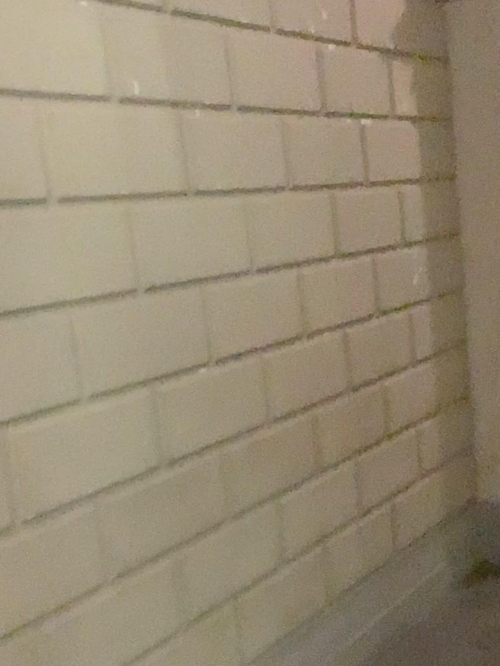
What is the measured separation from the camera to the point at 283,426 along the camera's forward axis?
4.08m

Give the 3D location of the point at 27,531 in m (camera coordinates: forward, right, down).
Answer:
(2.90, -0.60, 0.54)

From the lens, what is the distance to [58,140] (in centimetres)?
307

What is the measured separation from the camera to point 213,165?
3.72 m

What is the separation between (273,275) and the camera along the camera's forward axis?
159 inches

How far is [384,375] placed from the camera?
15.9 ft

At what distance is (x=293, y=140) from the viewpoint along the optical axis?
13.8 ft

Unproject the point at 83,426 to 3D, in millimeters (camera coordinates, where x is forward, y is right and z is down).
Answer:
(3106, -480, 269)

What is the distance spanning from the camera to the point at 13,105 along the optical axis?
2.92 metres

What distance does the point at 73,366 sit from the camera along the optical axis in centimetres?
308

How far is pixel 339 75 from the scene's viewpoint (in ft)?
14.9

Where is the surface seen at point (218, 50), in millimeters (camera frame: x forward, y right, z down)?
(3787, -104, -960)
